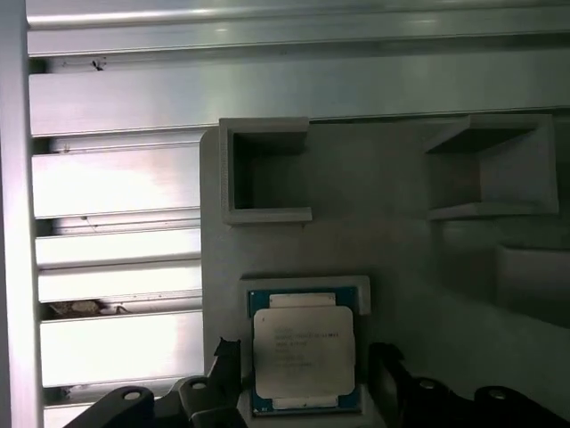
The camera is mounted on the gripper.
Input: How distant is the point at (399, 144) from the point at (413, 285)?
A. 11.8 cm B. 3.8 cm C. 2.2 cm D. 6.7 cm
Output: D
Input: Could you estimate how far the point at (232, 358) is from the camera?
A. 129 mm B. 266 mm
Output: A
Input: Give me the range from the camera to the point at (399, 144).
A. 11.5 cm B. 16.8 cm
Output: B
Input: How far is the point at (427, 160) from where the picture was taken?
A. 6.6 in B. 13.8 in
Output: A
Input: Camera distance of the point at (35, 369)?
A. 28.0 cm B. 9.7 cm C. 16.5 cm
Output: C
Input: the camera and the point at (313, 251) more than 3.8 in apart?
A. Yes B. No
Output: A
